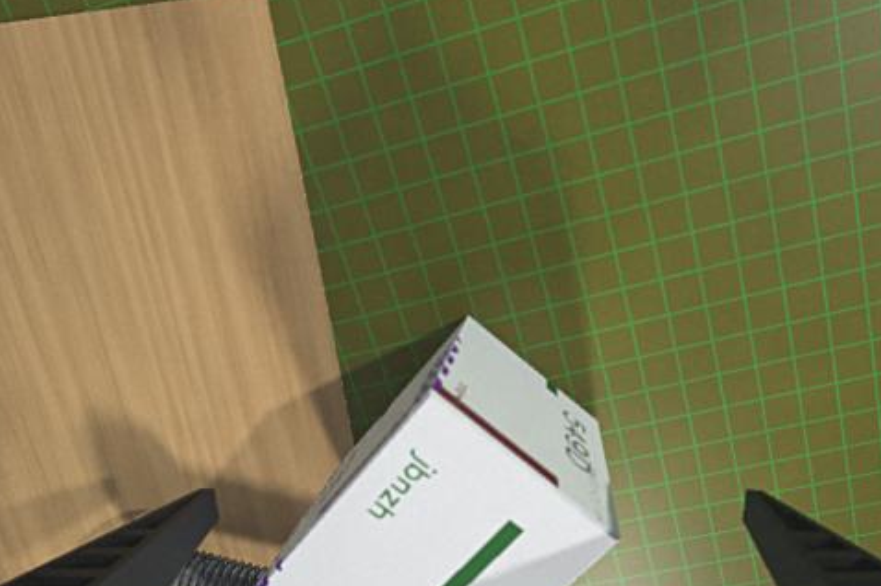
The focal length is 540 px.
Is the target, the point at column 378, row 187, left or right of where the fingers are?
Hmm, left.
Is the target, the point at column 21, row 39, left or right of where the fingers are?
Hmm, left.
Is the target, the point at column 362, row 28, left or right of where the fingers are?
Hmm, left.
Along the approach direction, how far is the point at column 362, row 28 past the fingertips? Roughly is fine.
Roughly 6 cm.
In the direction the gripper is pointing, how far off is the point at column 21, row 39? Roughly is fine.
The point at column 21, row 39: 6 cm.
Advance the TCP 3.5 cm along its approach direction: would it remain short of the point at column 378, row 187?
yes
